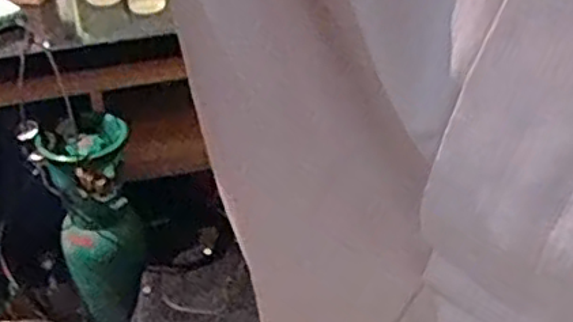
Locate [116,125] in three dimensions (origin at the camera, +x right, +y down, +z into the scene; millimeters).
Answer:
(-246, -51, 1119)

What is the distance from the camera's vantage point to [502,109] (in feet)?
0.60

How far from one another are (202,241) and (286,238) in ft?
3.16

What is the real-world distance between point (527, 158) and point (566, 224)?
0.02 m

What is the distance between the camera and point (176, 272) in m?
1.18

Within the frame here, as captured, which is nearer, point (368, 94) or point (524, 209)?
point (524, 209)

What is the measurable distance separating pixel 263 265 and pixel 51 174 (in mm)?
870

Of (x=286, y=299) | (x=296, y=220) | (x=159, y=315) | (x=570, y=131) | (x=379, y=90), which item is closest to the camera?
(x=570, y=131)

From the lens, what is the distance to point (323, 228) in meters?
0.27

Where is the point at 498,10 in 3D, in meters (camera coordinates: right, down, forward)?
(0.048, -0.034, 0.179)

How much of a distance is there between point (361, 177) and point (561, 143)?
3.27 inches

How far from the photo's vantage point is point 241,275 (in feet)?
3.85

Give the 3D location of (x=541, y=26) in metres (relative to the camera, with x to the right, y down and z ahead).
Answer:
(0.056, -0.030, 0.174)

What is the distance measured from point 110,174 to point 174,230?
0.21m

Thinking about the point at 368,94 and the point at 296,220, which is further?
the point at 296,220

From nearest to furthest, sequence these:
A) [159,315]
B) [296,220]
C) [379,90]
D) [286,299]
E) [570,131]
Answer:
[570,131], [379,90], [296,220], [286,299], [159,315]

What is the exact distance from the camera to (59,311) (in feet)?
4.67

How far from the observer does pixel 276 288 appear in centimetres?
30.1

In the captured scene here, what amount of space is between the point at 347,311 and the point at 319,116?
0.308 ft

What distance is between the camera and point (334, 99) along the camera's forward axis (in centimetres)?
23.6

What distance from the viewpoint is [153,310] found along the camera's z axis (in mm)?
1128

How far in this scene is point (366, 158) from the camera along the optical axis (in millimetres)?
247

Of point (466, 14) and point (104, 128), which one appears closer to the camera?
point (466, 14)
